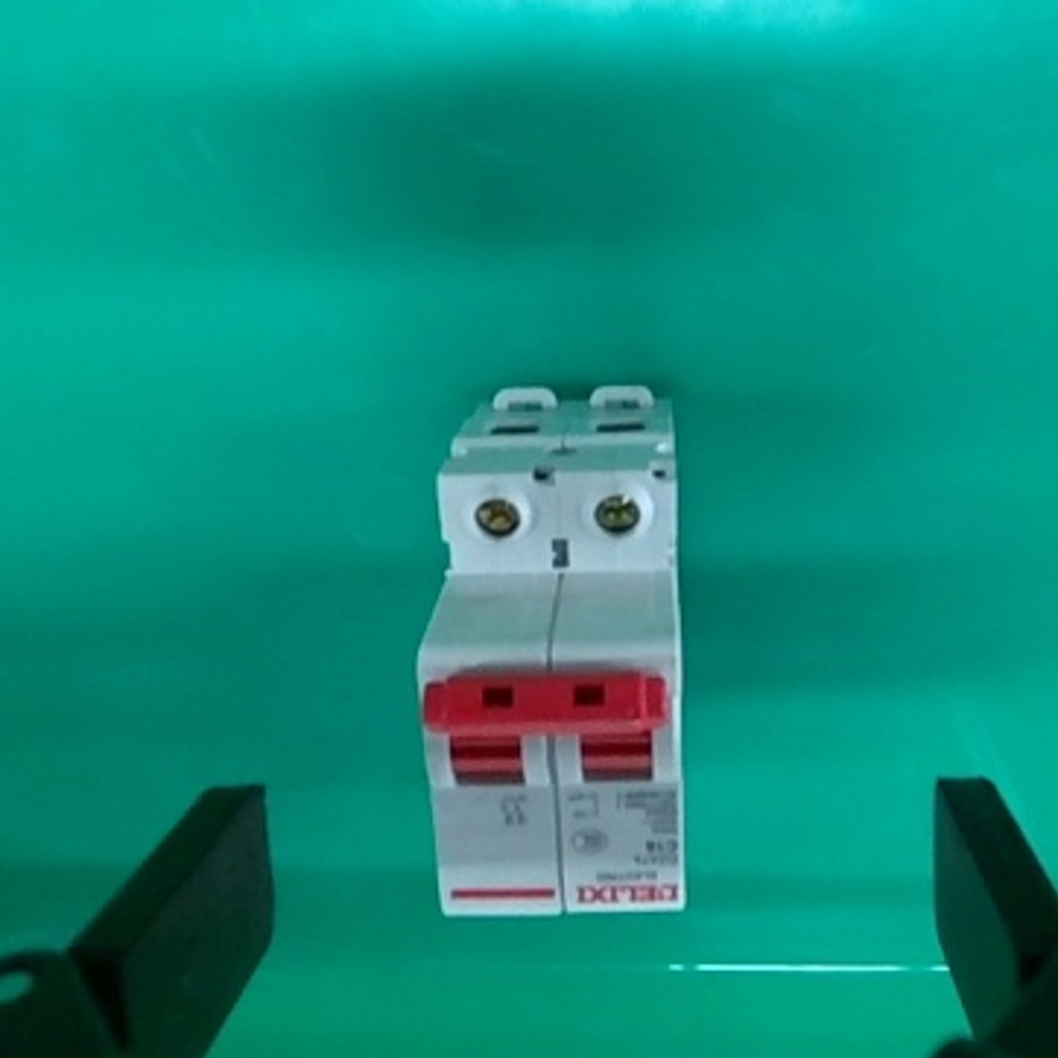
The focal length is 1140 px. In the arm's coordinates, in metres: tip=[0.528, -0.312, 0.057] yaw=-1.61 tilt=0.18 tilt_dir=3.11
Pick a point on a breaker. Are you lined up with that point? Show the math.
Breaker: pixel (547, 664)
Spot straight below the gripper: (601, 802)
Offset right in the picture ≈ -0.006 m
Offset up in the picture ≈ 0.027 m
Picture right, in the arm's axes = (cos(yaw), sin(yaw)) = (cos(-1.61), sin(-1.61)) = (-0.039, -0.999)
Picture up, in the arm's axes = (-sin(yaw), cos(yaw)) = (0.999, -0.039)
Move = offset right * picture right + offset up * picture up = -0.006 * (-0.039, -0.999) + 0.027 * (0.999, -0.039) = (0.027, 0.005) m
New position = tip + move = (0.528, -0.312) + (0.027, 0.005) = (0.555, -0.307) m
Length of the move = sqrt(0.027^2 + 0.005^2) = 0.027 m
Lined up (within 0.02 m)? 0.027 >= 0.02, so no
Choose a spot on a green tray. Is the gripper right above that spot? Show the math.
Green tray: pixel (1056, 115)
Spot straight below the gripper: (601, 802)
Offset right in the picture ≈ 0.077 m
Offset up in the picture ≈ 0.094 m
Picture right, in the arm's axes = (cos(yaw), sin(yaw)) = (cos(-1.61), sin(-1.61)) = (-0.039, -0.999)
Picture up, in the arm's axes = (-sin(yaw), cos(yaw)) = (0.999, -0.039)
Move = offset right * picture right + offset up * picture up = 0.077 * (-0.039, -0.999) + 0.094 * (0.999, -0.039) = (0.091, -0.081) m
New position = tip + move = (0.528, -0.312) + (0.091, -0.081) = (0.619, -0.393) m
Length of the move = sqrt(0.091^2 + (-0.081)^2) = 0.122 m
Lined up (within 0.02 m)? 0.122 >= 0.02, so no
